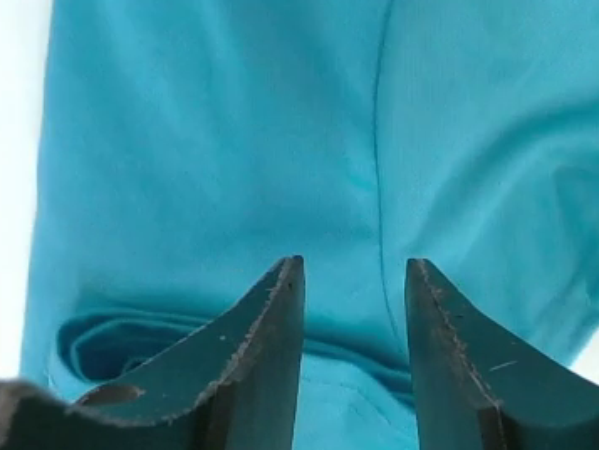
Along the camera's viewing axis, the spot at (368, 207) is 21.4 centimeters out.
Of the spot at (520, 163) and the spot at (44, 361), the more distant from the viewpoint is the spot at (44, 361).
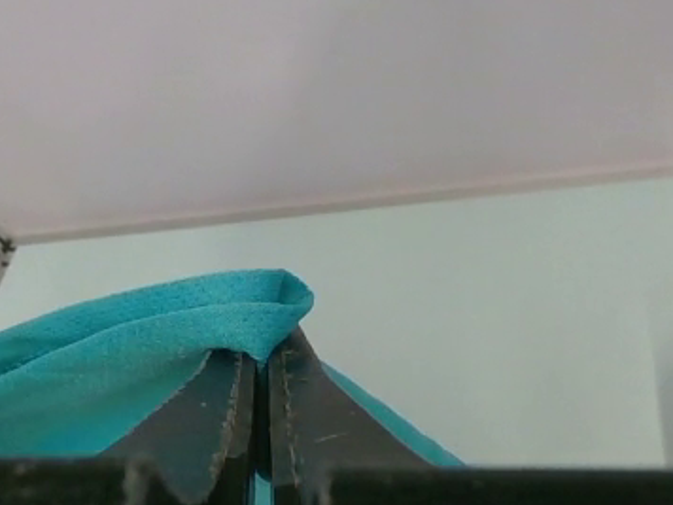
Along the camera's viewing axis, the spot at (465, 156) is 88.7 centimeters out.
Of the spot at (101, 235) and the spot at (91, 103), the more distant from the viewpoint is the spot at (101, 235).
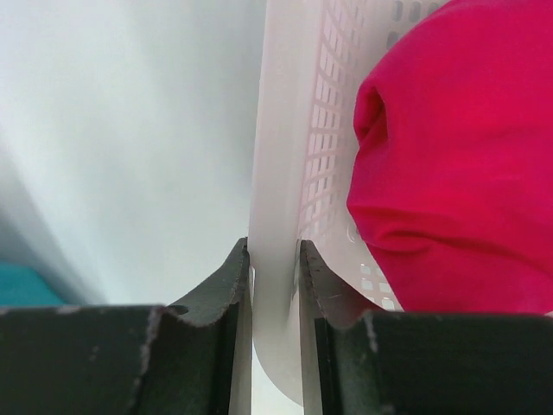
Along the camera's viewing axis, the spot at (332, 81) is 14.0 centimeters out.
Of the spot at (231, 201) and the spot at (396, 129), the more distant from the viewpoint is the spot at (231, 201).
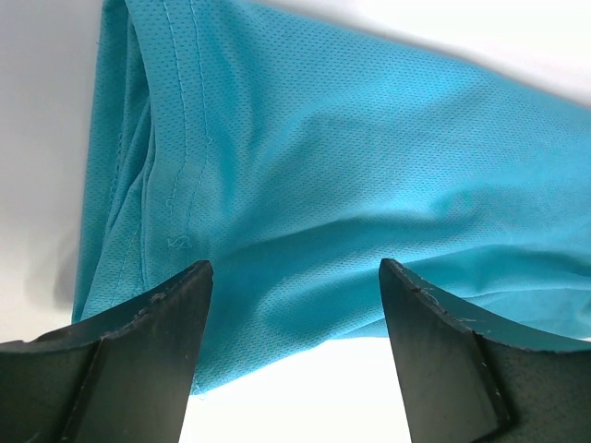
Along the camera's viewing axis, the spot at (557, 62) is 17.9 centimeters out.
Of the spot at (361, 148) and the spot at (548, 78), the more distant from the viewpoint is the spot at (548, 78).
